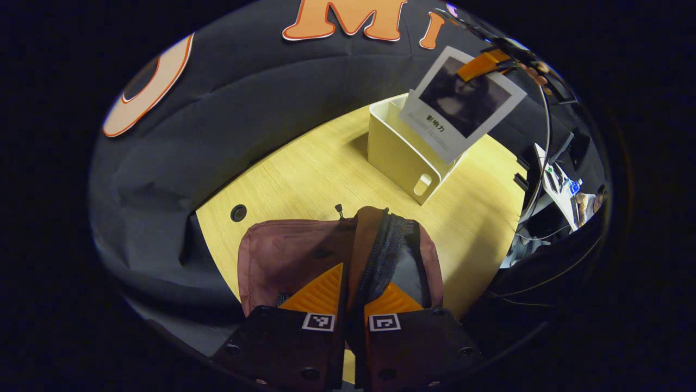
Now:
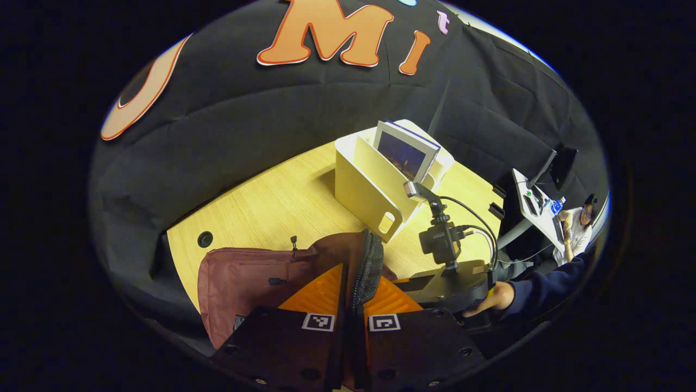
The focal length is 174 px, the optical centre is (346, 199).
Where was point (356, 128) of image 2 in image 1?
[383, 96]
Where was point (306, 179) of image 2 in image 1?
[338, 145]
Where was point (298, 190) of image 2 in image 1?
[331, 156]
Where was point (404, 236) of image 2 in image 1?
[438, 199]
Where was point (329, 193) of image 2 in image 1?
[363, 158]
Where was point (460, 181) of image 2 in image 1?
[487, 150]
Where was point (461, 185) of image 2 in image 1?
[489, 154]
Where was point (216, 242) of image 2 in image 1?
[250, 215]
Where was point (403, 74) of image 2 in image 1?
[423, 48]
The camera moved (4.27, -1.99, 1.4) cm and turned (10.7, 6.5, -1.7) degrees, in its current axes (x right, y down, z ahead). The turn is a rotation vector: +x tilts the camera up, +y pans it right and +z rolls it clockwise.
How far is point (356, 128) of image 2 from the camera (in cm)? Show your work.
In image 1: (383, 96)
Lens distortion: too large to triangulate
Depth ≈ 66.1 cm
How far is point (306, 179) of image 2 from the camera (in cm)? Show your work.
In image 1: (338, 145)
Lens distortion: too large to triangulate
Depth ≈ 53.5 cm
